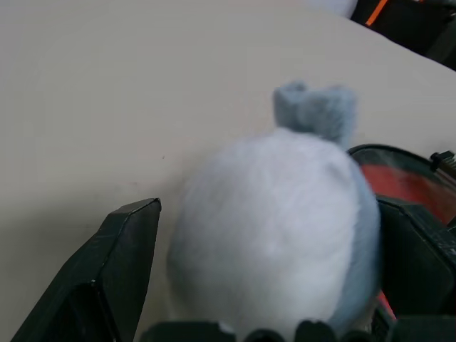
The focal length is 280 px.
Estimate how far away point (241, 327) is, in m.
0.065
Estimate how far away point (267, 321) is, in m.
0.063
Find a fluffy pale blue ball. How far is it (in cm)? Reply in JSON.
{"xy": [285, 214], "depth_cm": 6.5}
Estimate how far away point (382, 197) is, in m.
0.087
